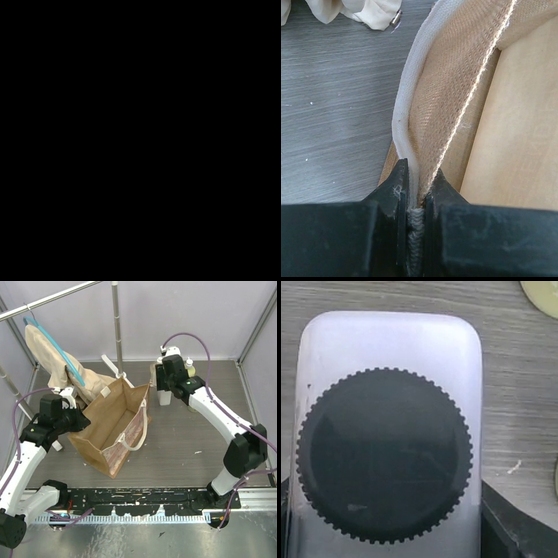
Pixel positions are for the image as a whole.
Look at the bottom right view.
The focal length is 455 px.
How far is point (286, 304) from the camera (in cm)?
29.4
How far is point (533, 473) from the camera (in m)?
0.31
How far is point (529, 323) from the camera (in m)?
0.31
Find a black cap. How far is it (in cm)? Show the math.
Pixel: (384, 451)
Edge pixels: (384, 369), (384, 542)
Span in the image = 542 - 369 = 173 px
Physical span: about 3.9 cm
Distance = focal length * physical span / span in the image = 455 * 3.9 / 173 = 10.3 cm
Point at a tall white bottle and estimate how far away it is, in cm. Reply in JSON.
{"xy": [387, 348], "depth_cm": 11.4}
